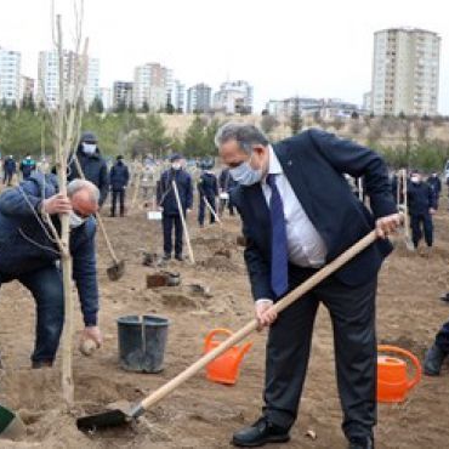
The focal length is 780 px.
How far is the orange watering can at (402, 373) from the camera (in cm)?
503.5
